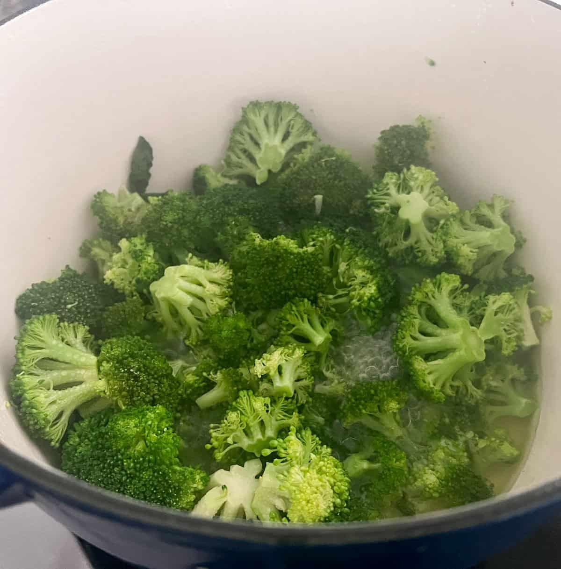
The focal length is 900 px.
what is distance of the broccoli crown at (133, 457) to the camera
Approximately 35.0 cm
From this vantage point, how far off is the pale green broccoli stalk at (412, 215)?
Approximately 42.3 cm
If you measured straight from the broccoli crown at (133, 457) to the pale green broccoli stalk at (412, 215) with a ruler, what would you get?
Approximately 17.2 cm
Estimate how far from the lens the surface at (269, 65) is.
Approximately 46.3 cm
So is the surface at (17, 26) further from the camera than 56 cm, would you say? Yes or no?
No
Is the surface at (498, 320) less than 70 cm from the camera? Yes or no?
Yes
